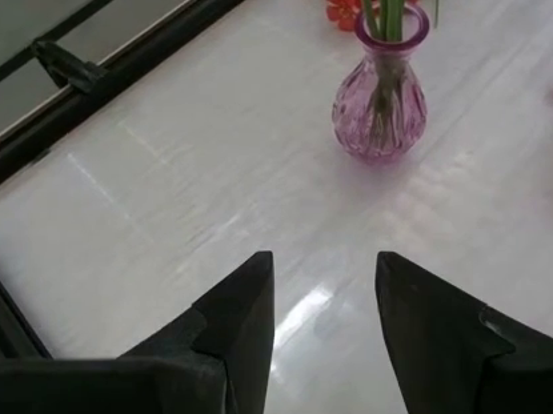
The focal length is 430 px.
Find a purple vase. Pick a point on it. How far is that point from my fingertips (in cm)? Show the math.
Where the fingertips would meet: at (325, 273), depth ≈ 11.0 cm
Purple vase: at (380, 105), depth ≈ 25.8 cm
Ahead = object depth - fingertip depth = 25.8 - 11.0 = 14.8 cm
Right of the fingertips ≈ 4.7 cm
Down from the fingertips ≈ -7.4 cm
Total distance = sqrt(ahead^2 + right^2 + down^2) = sqrt(14.8^2 + 4.7^2 + (-7.4)^2) = 17.2 cm
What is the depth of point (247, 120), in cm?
33.3
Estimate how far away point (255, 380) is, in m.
0.08
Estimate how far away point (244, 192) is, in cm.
30.6
